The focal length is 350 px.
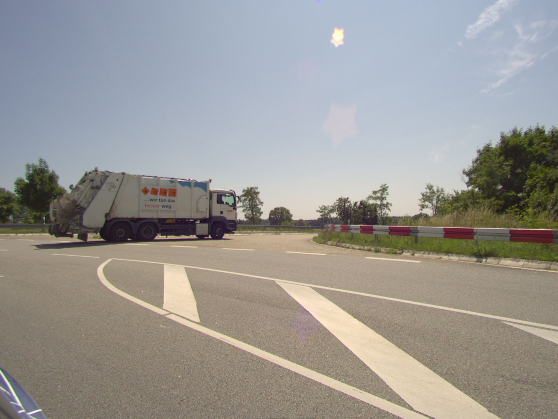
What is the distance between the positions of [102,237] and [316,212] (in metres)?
44.6

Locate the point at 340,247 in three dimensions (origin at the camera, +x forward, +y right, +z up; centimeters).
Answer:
(1444, 255, -151)

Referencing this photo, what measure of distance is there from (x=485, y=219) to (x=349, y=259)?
8220mm

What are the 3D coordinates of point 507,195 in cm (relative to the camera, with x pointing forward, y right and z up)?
(2416, 1599, 93)

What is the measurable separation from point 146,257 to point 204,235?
351 inches

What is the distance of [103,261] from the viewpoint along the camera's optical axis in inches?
431

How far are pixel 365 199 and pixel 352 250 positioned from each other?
55.0 metres

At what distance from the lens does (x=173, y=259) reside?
1081 centimetres

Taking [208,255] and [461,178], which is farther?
[461,178]

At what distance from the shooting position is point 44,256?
12647 millimetres

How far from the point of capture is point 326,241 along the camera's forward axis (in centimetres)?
1670

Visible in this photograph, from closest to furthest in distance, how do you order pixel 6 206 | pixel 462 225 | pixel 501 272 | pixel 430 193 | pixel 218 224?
pixel 501 272, pixel 462 225, pixel 218 224, pixel 6 206, pixel 430 193

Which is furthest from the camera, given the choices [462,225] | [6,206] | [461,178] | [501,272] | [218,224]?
[6,206]

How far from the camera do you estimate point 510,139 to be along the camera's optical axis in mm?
26921

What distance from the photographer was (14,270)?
9.50 meters

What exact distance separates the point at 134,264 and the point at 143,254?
2.44 metres

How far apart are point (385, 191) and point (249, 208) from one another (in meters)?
28.2

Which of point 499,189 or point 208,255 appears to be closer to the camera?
point 208,255

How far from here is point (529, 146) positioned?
2673cm

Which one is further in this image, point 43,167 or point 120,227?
point 43,167

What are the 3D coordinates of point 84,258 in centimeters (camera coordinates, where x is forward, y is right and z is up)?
(1152, -639, -158)

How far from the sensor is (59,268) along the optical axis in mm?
9707

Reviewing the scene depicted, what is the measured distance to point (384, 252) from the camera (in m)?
11.5
